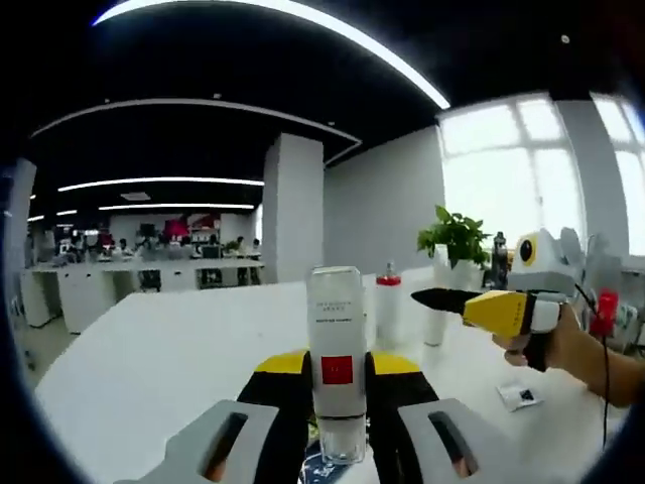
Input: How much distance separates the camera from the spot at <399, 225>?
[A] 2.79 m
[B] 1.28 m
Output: [A]
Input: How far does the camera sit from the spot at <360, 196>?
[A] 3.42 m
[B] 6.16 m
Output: [A]
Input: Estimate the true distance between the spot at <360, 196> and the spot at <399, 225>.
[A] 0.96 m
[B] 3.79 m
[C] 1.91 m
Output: [A]
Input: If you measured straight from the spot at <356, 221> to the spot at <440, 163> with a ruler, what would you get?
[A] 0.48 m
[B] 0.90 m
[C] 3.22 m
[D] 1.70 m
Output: [D]
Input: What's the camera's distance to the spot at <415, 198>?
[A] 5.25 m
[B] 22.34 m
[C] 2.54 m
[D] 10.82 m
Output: [C]
